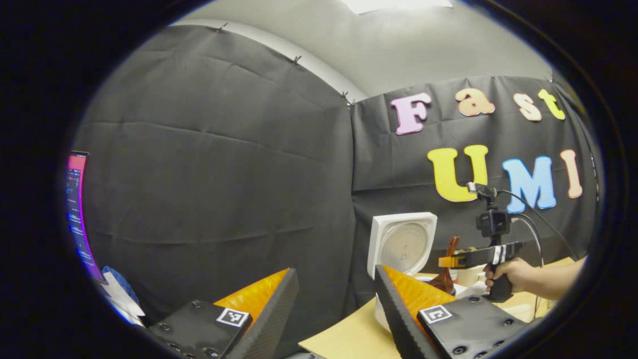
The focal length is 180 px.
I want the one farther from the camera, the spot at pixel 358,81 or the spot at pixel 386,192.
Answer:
spot at pixel 358,81
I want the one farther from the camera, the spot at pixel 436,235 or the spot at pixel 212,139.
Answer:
spot at pixel 436,235
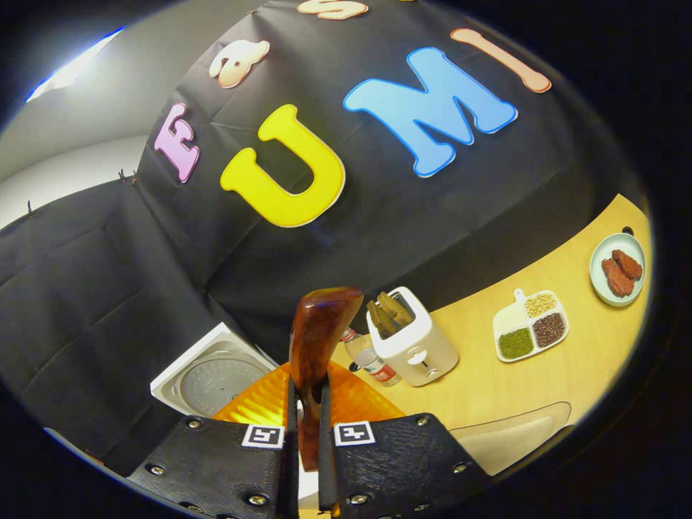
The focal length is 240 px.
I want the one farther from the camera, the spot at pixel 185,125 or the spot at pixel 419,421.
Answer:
spot at pixel 185,125
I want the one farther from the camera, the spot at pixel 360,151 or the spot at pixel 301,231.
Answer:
spot at pixel 301,231
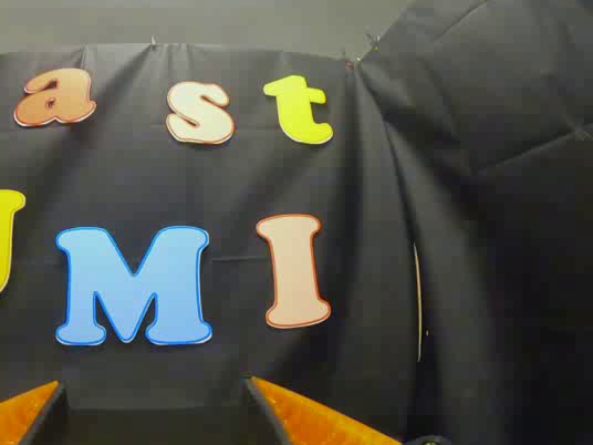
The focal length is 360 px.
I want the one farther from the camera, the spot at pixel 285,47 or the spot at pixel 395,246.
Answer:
spot at pixel 285,47
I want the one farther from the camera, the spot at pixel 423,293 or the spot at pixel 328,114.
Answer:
spot at pixel 328,114
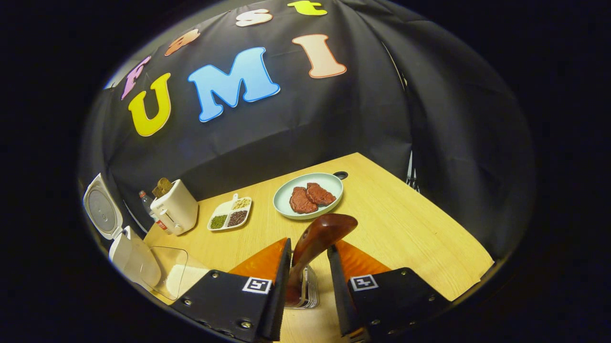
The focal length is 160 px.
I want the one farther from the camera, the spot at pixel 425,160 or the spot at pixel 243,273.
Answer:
spot at pixel 425,160
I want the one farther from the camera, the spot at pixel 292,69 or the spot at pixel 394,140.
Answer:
spot at pixel 394,140
